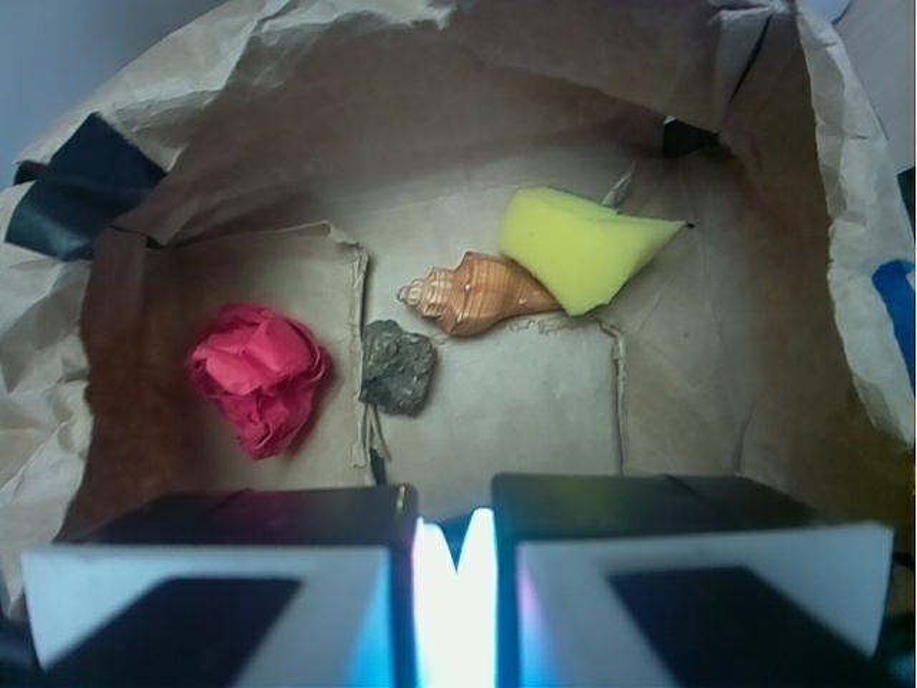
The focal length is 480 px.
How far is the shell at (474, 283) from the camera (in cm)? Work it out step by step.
True size ≈ 3.2 cm
Edges: (465, 254), (488, 330)
Size in pixels = √((488 − 465)² + (330 − 254)²) = 79 px
Depth = focal length × true size ÷ size in pixels = 480 × 3.2 ÷ 79 = 19.4 cm
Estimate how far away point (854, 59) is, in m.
0.185
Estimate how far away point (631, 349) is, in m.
0.207
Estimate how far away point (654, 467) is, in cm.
20.2
